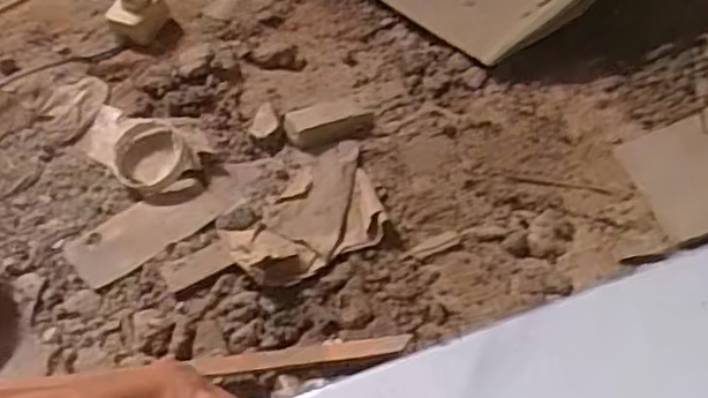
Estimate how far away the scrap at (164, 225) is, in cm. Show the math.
Edges: (77, 274), (265, 161)
Actual size: about 21.5 cm
Size in the image = sqrt((265 - 77)^2 + (274 - 161)^2) = 219 px
Focal length: about 750 px
Depth = focal length * actual size / size in the image = 750 * 21.5 / 219 = 73.6 cm
